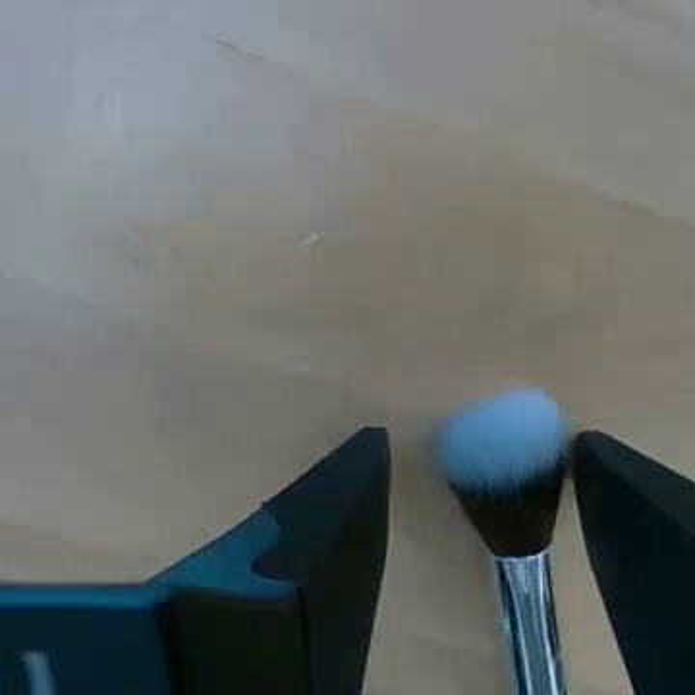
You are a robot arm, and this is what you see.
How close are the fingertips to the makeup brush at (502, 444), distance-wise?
0.5 cm
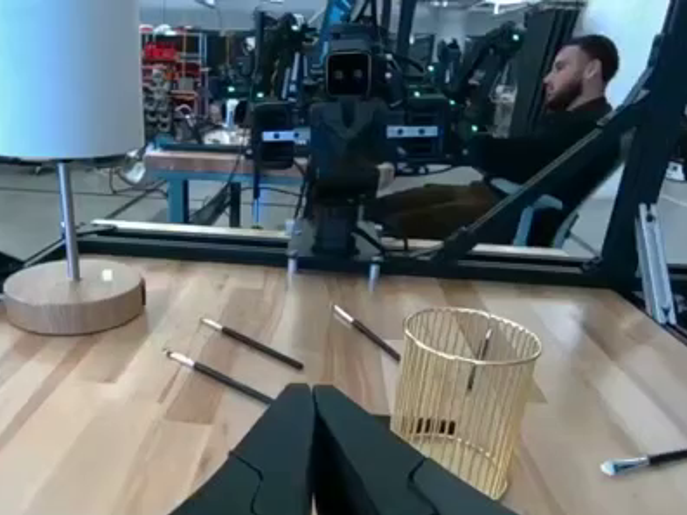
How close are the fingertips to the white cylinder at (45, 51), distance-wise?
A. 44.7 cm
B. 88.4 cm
A
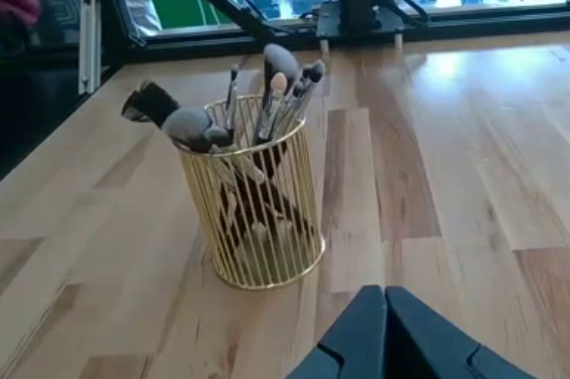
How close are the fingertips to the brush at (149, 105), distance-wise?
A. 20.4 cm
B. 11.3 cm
A
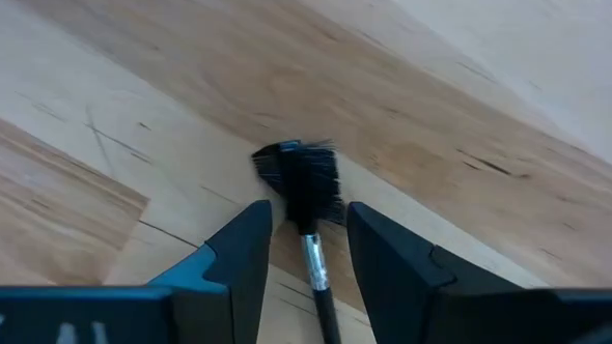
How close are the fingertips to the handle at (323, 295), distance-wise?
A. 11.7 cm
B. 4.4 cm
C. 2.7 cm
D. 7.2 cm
C
